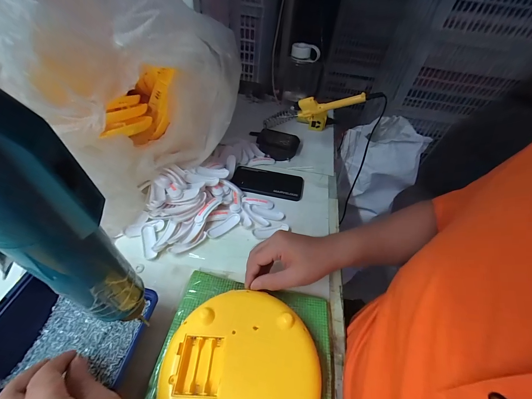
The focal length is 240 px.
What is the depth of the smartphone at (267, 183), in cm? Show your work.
Edges: (232, 176), (302, 190)
Real size parallel to the image plane ≈ 16.5 cm
Size in the image = √((302 − 232)² + (190 − 176)²) = 71 px
Depth = focal length × real size / size in the image = 240 × 16.5 / 71 = 55.8 cm
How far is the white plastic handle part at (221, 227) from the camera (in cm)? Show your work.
Edges: (208, 237), (240, 216)
Real size parallel to the image plane ≈ 7.3 cm
Size in the image = √((240 − 208)² + (237 − 216)²) = 38 px
Depth = focal length × real size / size in the image = 240 × 7.3 / 38 = 46.1 cm
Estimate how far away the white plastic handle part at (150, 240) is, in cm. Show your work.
Edges: (147, 224), (151, 260)
Real size parallel to the image plane ≈ 6.5 cm
Size in the image = √((151 − 147)² + (260 − 224)²) = 36 px
Depth = focal length × real size / size in the image = 240 × 6.5 / 36 = 43.3 cm
